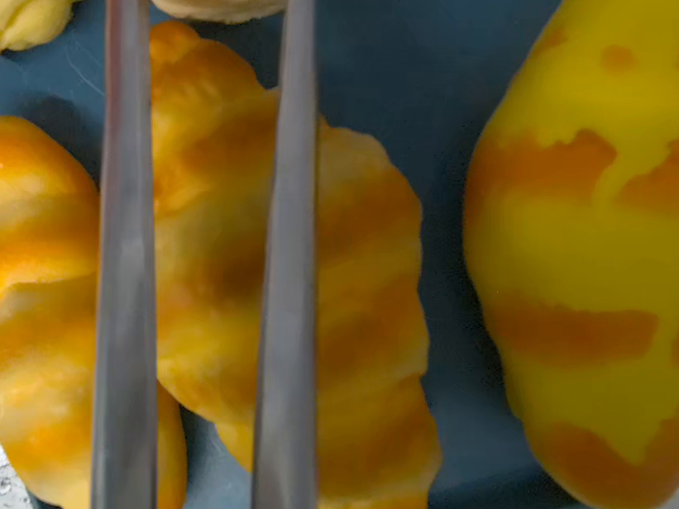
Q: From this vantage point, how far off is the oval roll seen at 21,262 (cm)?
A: 13.8
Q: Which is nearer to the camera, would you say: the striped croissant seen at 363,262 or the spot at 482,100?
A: striped croissant seen at 363,262
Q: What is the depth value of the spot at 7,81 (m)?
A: 0.174
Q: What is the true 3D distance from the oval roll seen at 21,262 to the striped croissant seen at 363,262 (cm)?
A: 9.2
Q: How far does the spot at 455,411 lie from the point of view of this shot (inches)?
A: 6.8
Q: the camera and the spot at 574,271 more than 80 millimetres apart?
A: Yes.
